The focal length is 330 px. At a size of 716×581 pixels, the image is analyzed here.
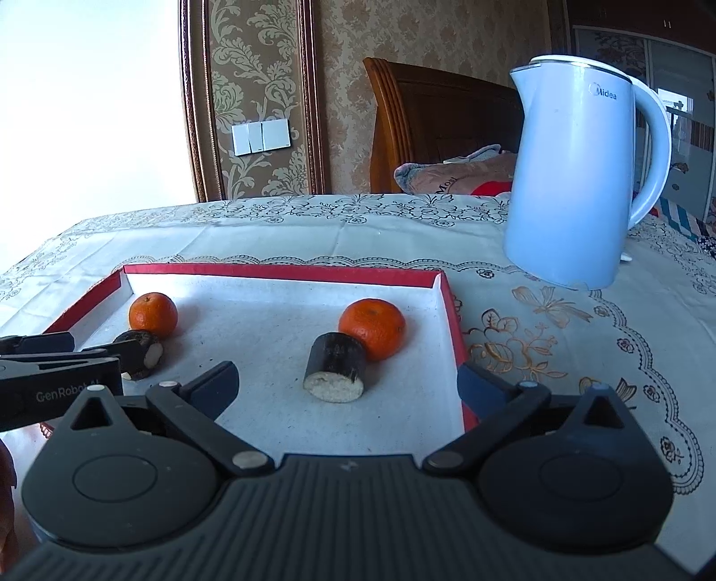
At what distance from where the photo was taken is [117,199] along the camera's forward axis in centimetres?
75.3

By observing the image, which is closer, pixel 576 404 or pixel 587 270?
pixel 576 404

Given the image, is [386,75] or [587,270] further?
[386,75]

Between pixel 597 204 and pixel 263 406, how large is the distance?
33.3cm

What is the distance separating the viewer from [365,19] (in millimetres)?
942

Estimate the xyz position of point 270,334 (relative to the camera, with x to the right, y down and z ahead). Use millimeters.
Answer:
(-57, 39, 244)

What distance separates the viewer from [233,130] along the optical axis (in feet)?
2.693

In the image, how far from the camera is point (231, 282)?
11.07 inches

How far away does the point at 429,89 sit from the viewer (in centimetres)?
113.3

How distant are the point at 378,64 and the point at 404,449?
121.7 cm

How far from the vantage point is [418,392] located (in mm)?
191

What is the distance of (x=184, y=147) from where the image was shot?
0.770 meters

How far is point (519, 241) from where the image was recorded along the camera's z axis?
324 mm

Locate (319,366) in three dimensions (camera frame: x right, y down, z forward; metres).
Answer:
(-0.015, 0.045, 0.173)

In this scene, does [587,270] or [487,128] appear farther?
[487,128]

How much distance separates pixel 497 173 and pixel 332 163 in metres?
0.603

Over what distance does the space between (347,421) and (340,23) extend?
1215 mm

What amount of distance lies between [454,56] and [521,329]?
5.094 ft

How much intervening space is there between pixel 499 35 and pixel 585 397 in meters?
2.137

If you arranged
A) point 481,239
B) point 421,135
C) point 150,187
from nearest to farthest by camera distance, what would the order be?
1. point 481,239
2. point 150,187
3. point 421,135

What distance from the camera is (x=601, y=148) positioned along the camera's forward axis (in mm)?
226

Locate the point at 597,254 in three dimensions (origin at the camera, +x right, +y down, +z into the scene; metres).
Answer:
(0.252, -0.028, 0.268)

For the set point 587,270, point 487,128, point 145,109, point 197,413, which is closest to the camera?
point 197,413
